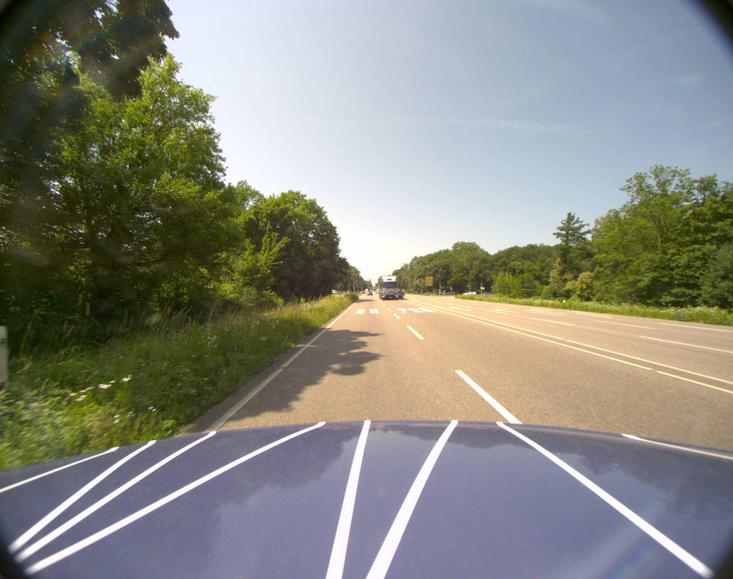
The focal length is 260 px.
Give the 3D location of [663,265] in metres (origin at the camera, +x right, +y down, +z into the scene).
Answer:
(31.13, -2.83, 27.16)

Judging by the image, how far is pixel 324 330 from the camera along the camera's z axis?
35.7 ft

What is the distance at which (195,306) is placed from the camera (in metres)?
16.1

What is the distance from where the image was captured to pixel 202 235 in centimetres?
1144

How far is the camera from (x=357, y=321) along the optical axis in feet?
44.9

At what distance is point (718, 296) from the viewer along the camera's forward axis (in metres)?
22.3

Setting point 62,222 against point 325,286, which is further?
point 325,286

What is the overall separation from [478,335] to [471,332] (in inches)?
30.6

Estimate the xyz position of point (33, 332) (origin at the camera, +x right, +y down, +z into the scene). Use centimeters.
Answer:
(-999, 121, 768)

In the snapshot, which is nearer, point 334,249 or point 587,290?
point 334,249

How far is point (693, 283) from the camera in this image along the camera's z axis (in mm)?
25526

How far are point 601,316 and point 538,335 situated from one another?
1588 centimetres

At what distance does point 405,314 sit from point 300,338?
9611mm

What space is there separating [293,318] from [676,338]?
48.4 feet

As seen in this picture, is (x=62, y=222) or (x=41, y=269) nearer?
(x=62, y=222)

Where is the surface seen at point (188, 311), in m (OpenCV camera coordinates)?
(-11.48, 1.23, 16.46)

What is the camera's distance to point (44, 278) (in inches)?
352

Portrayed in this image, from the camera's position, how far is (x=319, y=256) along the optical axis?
36558 mm

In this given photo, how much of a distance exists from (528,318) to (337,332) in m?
12.4

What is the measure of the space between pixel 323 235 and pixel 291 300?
1180 cm

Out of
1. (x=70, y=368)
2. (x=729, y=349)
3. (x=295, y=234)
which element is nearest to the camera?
(x=70, y=368)

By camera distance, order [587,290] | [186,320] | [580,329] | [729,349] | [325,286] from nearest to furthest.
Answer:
[729,349]
[580,329]
[186,320]
[325,286]
[587,290]

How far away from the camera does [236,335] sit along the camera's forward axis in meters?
6.51
